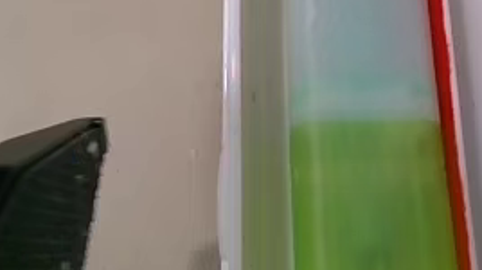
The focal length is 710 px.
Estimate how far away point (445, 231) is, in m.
0.118
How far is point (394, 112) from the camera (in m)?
0.125
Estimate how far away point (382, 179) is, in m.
0.121
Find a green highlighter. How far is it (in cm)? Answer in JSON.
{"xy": [376, 265], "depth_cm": 11.6}
